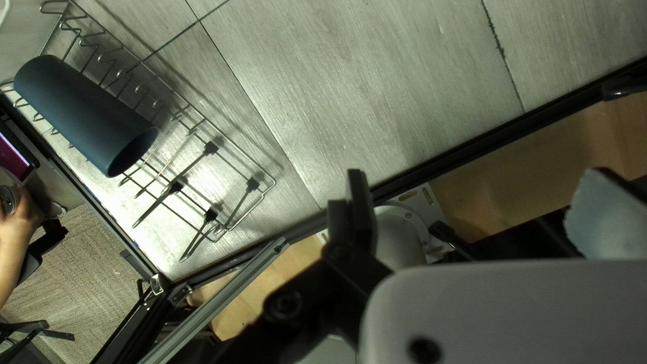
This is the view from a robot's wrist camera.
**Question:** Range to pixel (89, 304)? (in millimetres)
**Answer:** 1939 mm

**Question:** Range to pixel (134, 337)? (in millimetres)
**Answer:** 539 mm

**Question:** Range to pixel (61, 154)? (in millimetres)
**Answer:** 555 mm

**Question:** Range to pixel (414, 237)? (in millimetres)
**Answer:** 482 mm

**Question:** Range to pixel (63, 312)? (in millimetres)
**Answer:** 1985 mm

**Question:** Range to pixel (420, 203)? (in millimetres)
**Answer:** 534 mm

